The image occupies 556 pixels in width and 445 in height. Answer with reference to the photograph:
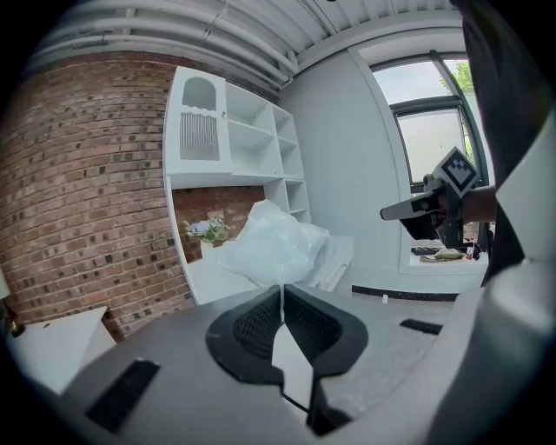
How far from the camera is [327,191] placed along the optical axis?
131.3cm

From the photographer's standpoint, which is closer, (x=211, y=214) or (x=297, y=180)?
(x=211, y=214)

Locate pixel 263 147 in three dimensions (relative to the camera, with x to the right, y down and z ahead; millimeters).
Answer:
(-123, -583, 970)

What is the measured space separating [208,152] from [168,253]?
61.5cm

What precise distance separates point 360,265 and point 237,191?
1.375 metres

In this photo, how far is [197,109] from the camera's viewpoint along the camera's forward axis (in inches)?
18.29

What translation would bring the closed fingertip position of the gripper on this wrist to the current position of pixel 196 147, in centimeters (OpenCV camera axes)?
(-37.4, -37.8, 37.7)

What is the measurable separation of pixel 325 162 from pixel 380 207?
27.68 inches

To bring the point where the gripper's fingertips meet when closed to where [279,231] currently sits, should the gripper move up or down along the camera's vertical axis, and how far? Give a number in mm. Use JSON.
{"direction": "up", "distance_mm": 42}

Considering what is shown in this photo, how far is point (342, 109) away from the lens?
1017 millimetres

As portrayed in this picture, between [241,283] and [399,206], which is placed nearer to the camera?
[399,206]

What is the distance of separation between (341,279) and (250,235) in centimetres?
118.7

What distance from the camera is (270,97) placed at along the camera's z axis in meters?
1.324

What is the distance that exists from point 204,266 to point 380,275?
1.525 metres

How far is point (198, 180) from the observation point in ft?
1.942

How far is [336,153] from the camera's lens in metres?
1.171

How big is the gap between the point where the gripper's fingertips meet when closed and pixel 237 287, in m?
0.546

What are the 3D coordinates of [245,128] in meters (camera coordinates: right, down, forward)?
(-0.212, -0.582, 0.721)

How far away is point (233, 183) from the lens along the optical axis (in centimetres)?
84.1

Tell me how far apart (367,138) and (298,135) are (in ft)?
2.575

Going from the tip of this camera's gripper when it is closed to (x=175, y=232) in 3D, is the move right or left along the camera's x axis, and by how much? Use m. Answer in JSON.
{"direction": "left", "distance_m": 0.418}

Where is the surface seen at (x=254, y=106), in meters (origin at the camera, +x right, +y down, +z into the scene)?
(-0.201, -0.921, 0.860)

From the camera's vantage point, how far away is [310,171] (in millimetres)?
1400

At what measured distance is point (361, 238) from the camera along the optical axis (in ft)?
3.802

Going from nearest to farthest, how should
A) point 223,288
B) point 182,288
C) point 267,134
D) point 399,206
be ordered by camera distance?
point 399,206 → point 223,288 → point 182,288 → point 267,134

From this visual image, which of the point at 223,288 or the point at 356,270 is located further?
the point at 356,270

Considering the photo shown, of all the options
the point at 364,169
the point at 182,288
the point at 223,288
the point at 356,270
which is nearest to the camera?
the point at 223,288
